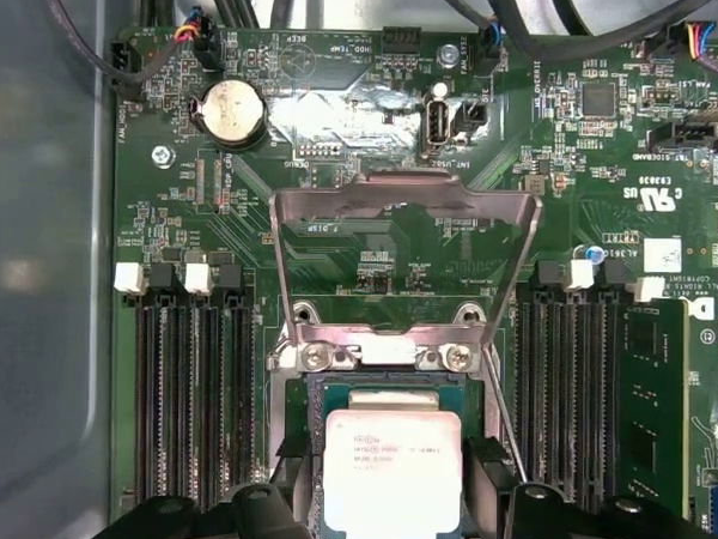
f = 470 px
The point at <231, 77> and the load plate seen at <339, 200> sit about 2 in from each other.
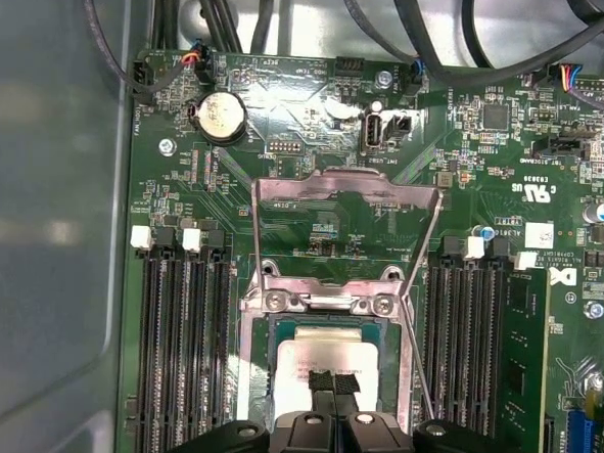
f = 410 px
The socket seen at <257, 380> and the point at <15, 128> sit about 5 in from each other.
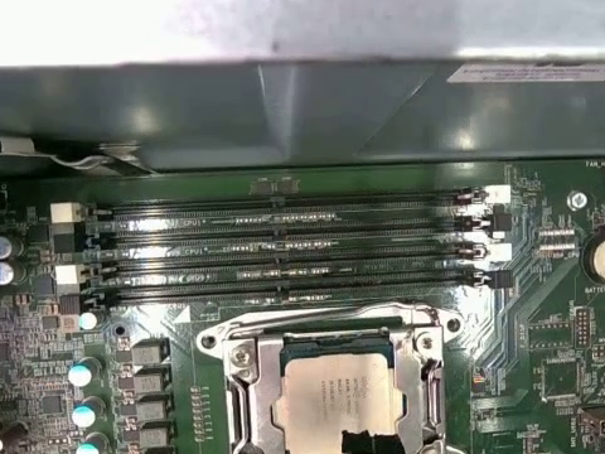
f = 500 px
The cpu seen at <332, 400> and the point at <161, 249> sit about 3 in from each other.
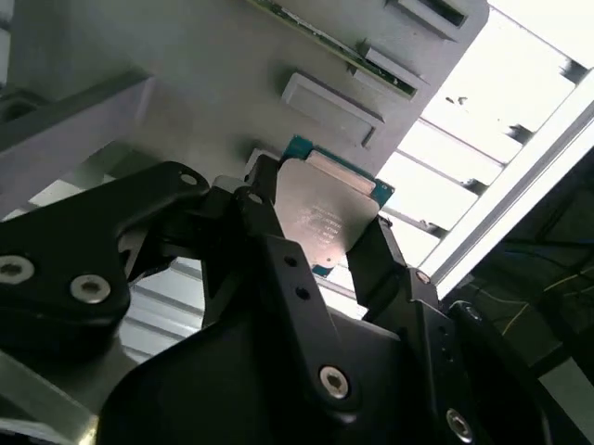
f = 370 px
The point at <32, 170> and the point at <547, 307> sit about 62 in from each other.
